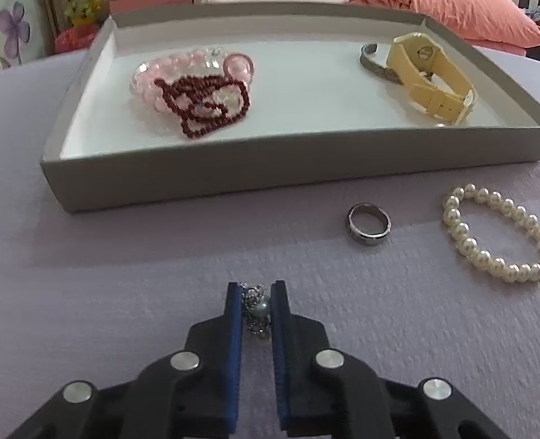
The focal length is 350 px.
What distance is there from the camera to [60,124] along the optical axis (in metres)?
0.15

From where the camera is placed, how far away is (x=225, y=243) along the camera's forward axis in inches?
5.96

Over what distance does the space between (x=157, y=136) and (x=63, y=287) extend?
10.2 cm

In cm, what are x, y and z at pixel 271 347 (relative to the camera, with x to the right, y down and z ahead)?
(0.1, 4.7, 12.4)

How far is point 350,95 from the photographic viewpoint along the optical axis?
9.18 inches

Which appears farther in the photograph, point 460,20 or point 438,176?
point 460,20

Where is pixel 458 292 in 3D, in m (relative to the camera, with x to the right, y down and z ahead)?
(0.086, 0.034, 0.140)

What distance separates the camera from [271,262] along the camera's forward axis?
5.79 inches

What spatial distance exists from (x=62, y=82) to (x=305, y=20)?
229 mm

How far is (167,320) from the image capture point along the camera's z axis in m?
0.13

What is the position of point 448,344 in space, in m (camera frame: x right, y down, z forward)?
(0.074, 0.052, 0.125)

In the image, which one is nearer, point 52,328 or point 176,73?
point 52,328

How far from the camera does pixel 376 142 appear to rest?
158 mm

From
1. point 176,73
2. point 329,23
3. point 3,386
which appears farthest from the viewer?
point 329,23

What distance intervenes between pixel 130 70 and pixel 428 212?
0.24m

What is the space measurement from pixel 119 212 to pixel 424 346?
0.490 ft

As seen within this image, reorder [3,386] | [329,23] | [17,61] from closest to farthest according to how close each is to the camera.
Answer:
[3,386] → [329,23] → [17,61]

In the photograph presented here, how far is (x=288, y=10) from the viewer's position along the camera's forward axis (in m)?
0.29

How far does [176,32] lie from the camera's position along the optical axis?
0.27 metres

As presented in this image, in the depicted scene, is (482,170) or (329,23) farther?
(329,23)

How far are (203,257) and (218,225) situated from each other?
18 mm

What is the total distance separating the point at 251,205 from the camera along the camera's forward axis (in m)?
0.17

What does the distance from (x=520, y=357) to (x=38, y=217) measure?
0.24 metres
